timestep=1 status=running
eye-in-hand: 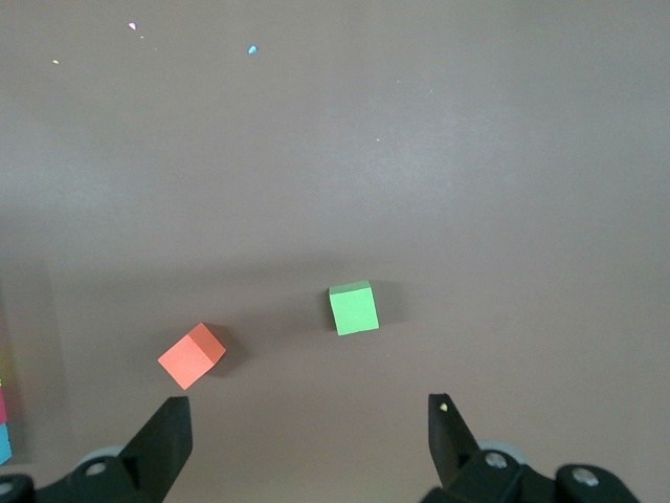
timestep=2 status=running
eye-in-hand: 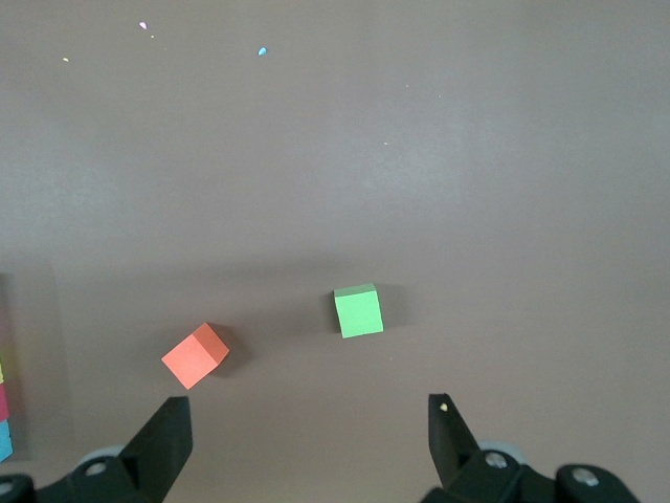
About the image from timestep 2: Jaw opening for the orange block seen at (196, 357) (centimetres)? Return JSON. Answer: {"value_cm": 8.0}
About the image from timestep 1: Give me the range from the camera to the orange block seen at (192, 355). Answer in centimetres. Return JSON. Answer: {"value_cm": 57.7}
